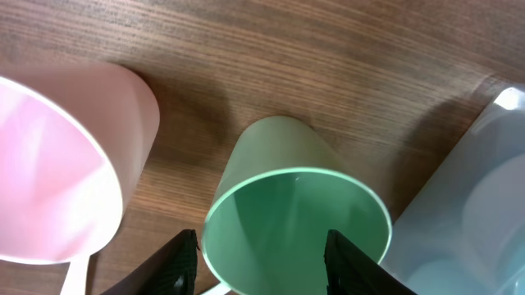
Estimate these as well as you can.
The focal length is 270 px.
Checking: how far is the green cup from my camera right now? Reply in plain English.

The depth is 17.6 centimeters.

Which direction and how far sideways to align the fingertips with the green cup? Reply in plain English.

Estimate: 1.8 centimeters to the right.

